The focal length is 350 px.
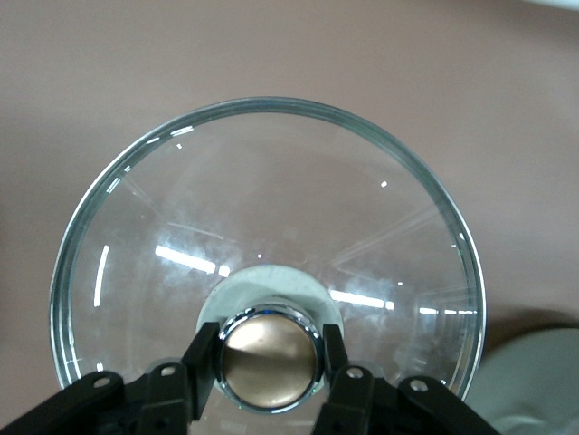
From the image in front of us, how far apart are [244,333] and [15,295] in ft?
1.382

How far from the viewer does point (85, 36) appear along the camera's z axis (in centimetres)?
38.8

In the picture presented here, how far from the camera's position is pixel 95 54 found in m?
0.389

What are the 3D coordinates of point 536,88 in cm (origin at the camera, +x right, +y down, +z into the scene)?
(26.3, -14.3, 37.5)

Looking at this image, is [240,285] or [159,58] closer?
[240,285]

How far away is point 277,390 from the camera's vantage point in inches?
5.50

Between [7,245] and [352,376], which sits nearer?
[352,376]

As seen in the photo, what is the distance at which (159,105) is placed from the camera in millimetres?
391

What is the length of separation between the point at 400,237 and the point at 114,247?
0.792 ft

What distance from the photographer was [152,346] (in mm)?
246

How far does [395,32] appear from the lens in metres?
0.375

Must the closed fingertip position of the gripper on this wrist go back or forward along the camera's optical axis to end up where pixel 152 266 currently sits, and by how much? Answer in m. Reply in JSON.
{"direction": "forward", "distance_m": 0.073}

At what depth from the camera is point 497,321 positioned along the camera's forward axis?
1.309 feet

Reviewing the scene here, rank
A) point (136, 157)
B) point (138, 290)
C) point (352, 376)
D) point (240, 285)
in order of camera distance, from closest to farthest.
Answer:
point (352, 376), point (240, 285), point (136, 157), point (138, 290)

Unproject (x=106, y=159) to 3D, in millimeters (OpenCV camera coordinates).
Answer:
(-213, -71, 399)

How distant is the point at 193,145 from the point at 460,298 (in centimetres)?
24.8

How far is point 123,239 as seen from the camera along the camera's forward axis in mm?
222

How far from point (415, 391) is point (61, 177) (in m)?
0.438

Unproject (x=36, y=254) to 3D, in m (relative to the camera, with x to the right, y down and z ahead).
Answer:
(-0.304, 0.039, 0.413)

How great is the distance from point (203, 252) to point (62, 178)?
266 millimetres

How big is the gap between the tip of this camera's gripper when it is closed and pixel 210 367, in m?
0.033

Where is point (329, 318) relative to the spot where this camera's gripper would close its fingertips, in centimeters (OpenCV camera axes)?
(2.8, -1.5, 0.6)

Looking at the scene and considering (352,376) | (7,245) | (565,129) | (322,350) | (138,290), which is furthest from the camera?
(7,245)

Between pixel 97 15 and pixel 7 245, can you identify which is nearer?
pixel 97 15

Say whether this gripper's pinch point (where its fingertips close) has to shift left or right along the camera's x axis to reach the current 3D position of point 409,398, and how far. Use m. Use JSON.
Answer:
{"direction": "right", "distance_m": 0.045}

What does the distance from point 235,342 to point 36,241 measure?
390 mm

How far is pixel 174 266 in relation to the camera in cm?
24.3
